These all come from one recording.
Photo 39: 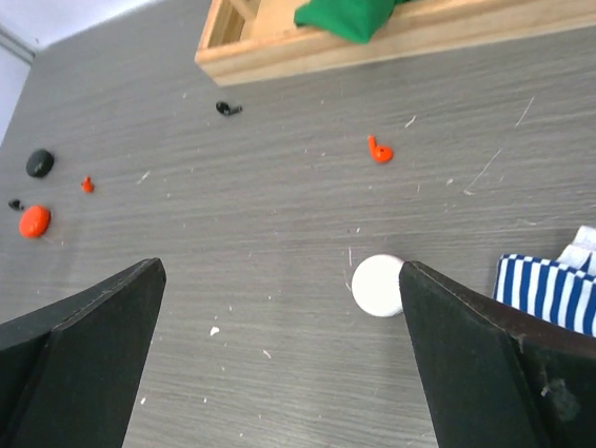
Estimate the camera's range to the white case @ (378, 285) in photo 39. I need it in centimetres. Roughly 33.0 cm
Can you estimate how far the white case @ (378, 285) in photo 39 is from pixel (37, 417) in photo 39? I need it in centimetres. Roughly 27.9 cm
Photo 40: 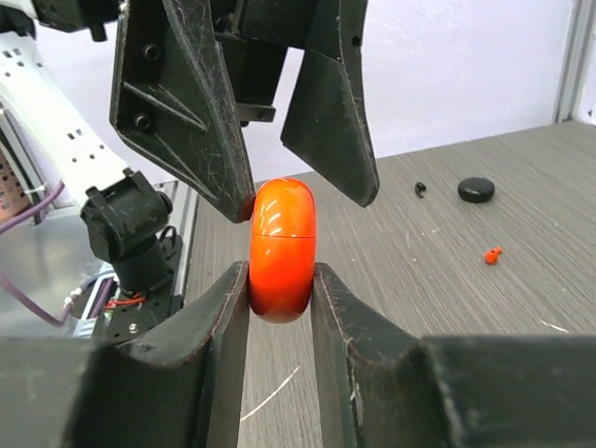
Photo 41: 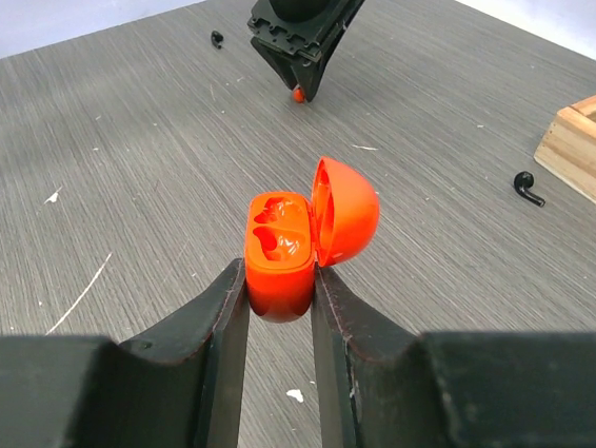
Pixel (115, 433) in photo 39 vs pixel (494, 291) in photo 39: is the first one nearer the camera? Yes
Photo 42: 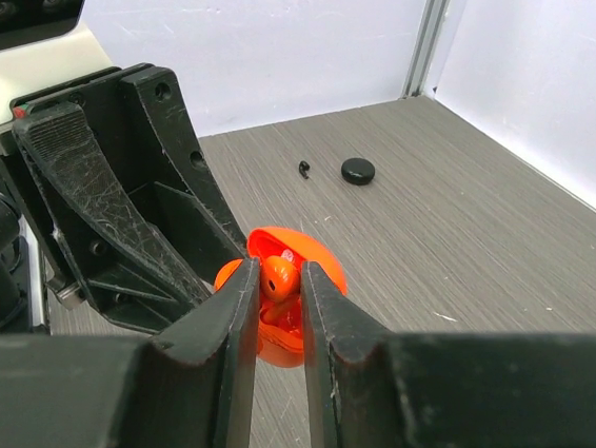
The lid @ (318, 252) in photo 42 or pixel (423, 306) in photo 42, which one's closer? The lid @ (318, 252) in photo 42
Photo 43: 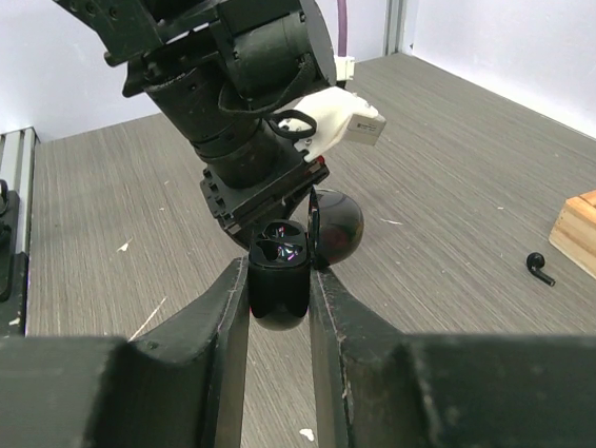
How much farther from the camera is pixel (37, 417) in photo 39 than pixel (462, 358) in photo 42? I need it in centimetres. 4.2 cm
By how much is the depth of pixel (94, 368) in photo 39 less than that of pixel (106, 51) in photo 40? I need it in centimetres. 55.9 cm
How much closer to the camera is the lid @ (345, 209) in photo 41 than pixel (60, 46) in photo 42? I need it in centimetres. 4.5 cm
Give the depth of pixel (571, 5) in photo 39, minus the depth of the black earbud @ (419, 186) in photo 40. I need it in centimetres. -31.1 cm
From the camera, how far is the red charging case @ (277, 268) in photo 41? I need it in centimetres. Roughly 11.3 cm
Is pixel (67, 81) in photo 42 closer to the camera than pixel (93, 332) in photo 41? Yes
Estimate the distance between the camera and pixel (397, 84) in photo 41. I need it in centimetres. Roughly 47.0 cm
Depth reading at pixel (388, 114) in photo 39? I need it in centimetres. Roughly 39.3 cm
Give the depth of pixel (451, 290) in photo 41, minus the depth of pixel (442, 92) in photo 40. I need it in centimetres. -45.6 cm
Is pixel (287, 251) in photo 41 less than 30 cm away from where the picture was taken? Yes
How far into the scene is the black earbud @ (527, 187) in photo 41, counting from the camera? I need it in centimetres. Roughly 35.2 cm
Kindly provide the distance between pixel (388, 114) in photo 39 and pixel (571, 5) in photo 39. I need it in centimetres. Roughly 15.9 cm
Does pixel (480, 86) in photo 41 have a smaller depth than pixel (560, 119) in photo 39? No
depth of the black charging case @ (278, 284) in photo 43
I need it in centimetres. Roughly 13.2 cm
